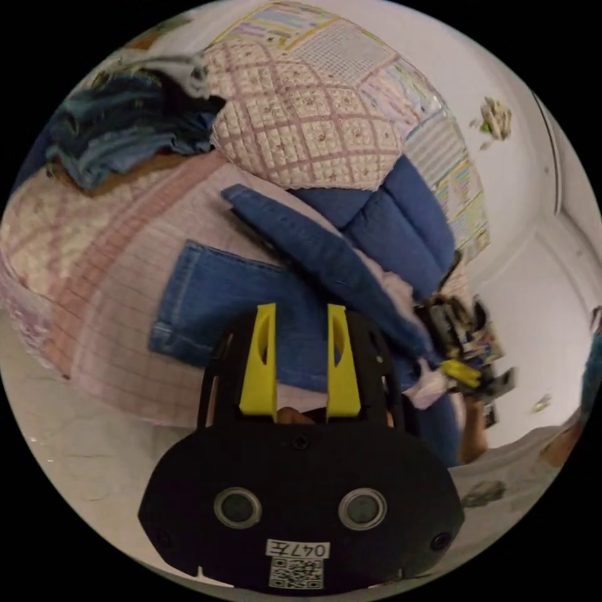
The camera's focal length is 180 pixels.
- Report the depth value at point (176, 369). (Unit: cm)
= 29.8
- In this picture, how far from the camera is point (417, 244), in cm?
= 187.2
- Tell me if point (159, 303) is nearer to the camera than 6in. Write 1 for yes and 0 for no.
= 0
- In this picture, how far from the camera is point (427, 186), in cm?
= 146.9
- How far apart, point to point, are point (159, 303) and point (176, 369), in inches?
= 6.2
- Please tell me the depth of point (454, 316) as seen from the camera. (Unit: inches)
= 64.2
